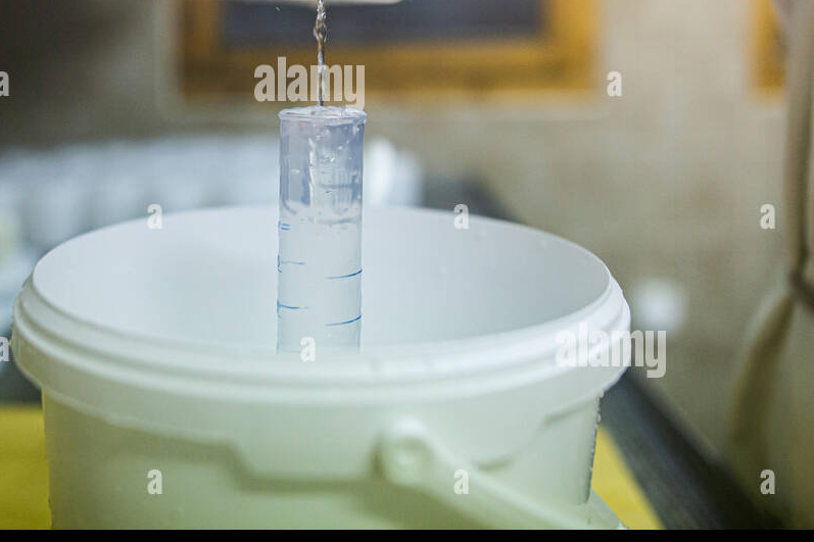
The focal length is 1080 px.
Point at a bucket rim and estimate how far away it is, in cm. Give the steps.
Pixel: (290, 370)
Endpoints: (13, 338), (624, 322)
Size in the image = √((624 − 13)² + (338 − 322)²) = 611 px
Real size ≈ 21.5 cm
Depth = focal length × real size / size in the image = 1080 × 21.5 / 611 = 38.0 cm
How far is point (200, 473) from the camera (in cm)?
38.0
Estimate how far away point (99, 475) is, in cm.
39.9
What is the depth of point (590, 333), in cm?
40.3
